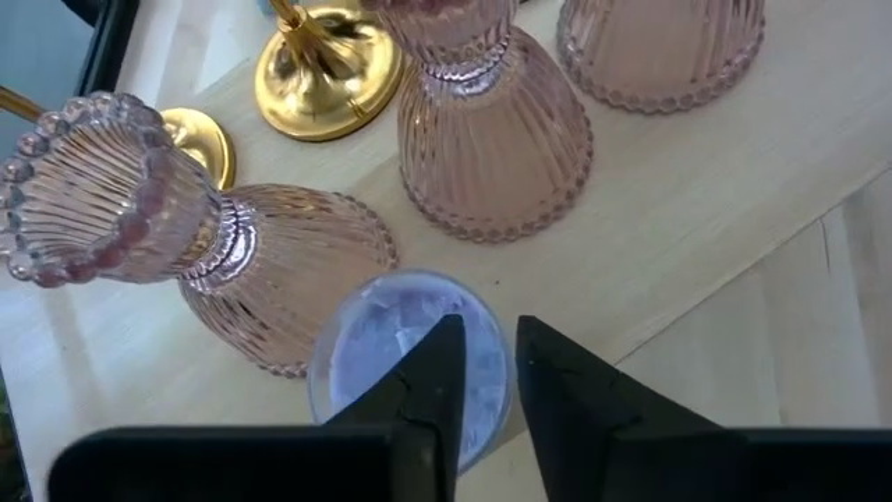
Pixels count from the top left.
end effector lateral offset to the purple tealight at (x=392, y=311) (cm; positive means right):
-2.6
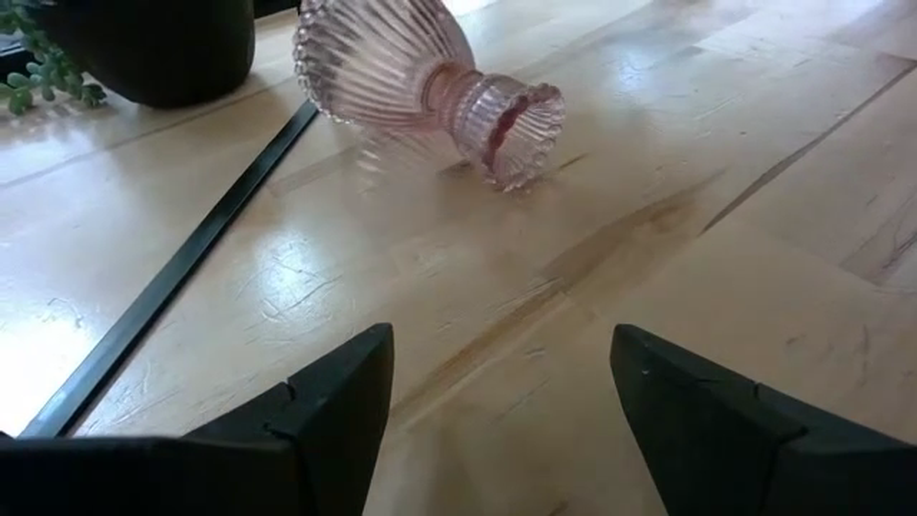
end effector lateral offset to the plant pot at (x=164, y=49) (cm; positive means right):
-15.6
